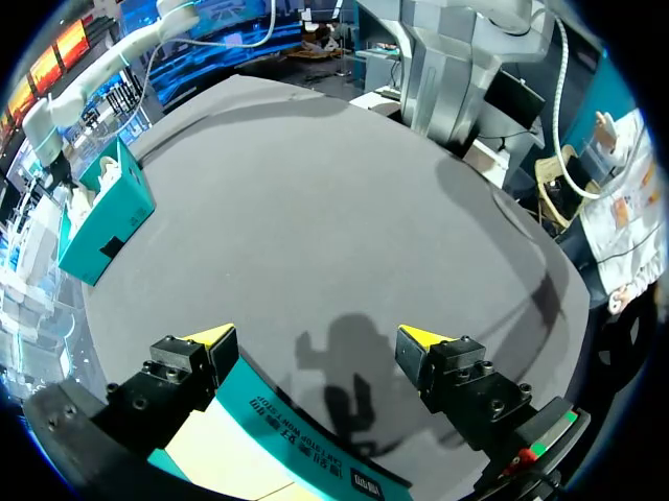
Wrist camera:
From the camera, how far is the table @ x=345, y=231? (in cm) 36.8 centimeters
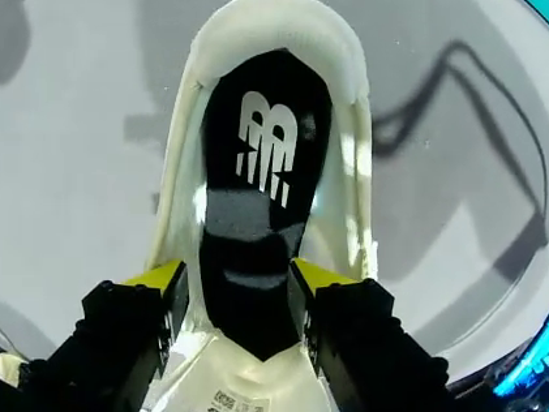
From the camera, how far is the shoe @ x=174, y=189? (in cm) 10.0 centimeters
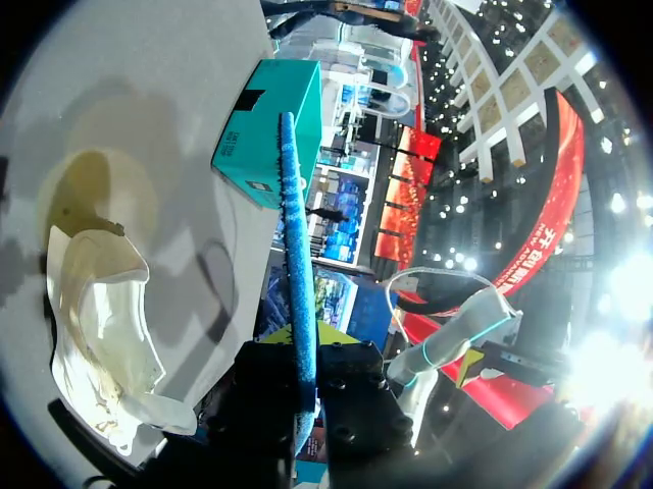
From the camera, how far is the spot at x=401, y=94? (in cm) 466.0 centimeters
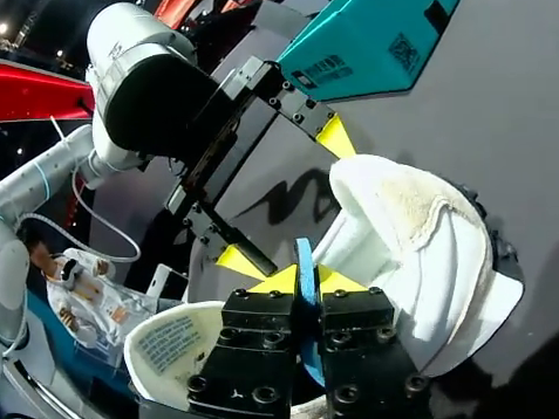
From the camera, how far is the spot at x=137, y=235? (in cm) 236.4 centimeters
